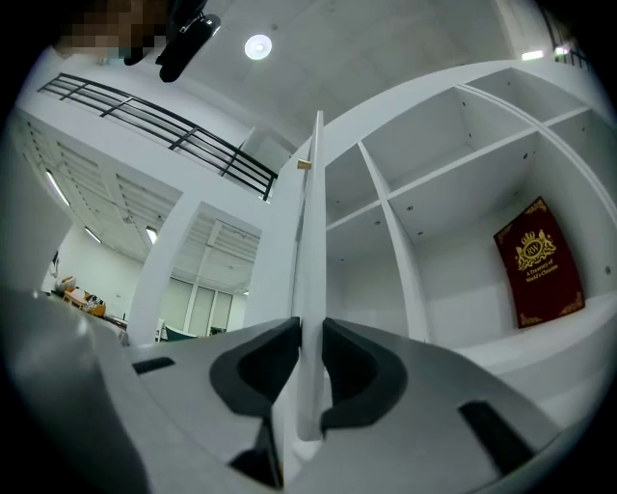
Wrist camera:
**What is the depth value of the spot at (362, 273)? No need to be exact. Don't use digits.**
two feet

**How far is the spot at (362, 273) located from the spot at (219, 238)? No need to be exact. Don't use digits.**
eight feet

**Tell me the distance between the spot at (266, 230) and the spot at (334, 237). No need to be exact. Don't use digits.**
five feet

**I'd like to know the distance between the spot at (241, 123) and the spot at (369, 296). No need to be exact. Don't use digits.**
fourteen feet

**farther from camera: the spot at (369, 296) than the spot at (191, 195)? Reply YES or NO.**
NO

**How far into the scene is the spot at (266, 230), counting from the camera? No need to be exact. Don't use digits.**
five feet

